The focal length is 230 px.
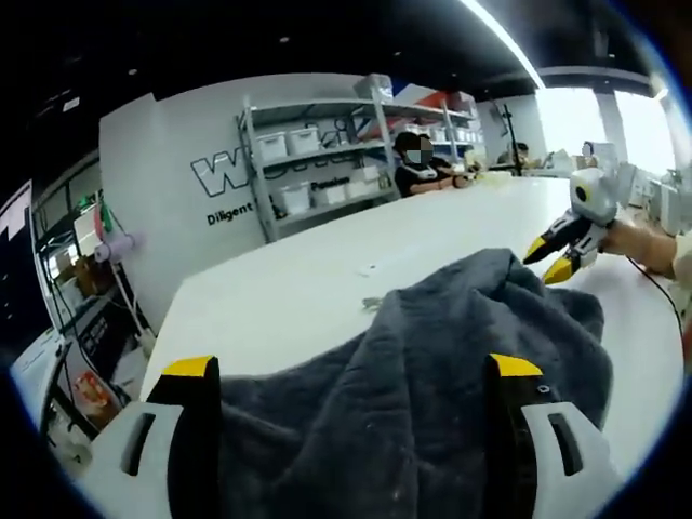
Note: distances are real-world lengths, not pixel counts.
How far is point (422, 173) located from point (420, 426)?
5.637 ft

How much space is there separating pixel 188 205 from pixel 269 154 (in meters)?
1.067

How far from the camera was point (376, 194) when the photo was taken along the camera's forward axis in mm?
2404

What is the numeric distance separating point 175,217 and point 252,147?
114.4 centimetres

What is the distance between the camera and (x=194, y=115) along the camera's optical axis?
1.733m

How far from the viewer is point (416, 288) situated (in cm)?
30.4

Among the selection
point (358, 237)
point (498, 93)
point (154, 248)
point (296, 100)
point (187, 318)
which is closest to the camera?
point (187, 318)

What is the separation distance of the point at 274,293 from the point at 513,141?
245.7cm

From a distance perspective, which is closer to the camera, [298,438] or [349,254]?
[298,438]

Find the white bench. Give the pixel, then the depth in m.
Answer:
(293, 292), 0.426 m

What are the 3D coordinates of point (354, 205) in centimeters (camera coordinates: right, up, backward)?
(5.1, 70.3, -297.3)

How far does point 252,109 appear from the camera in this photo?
62.66 inches

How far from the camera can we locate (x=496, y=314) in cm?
16.6

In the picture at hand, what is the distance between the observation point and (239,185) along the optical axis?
87.94 inches

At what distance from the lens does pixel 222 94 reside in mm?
1850

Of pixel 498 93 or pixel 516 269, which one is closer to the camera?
pixel 516 269

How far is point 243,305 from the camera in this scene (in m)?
0.418

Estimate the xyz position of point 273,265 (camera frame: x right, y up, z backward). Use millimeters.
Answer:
(-217, -17, -622)
